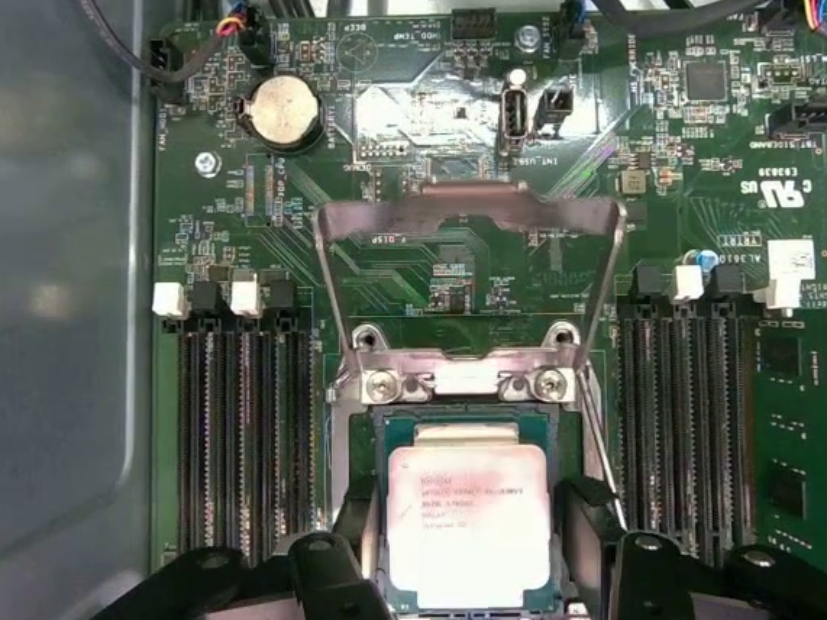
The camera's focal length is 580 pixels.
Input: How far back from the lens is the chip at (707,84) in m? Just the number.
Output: 0.167
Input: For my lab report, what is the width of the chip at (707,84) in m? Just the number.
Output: 0.011
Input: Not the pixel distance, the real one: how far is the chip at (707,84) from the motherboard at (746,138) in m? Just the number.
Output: 0.019
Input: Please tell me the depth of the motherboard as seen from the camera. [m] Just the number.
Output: 0.166
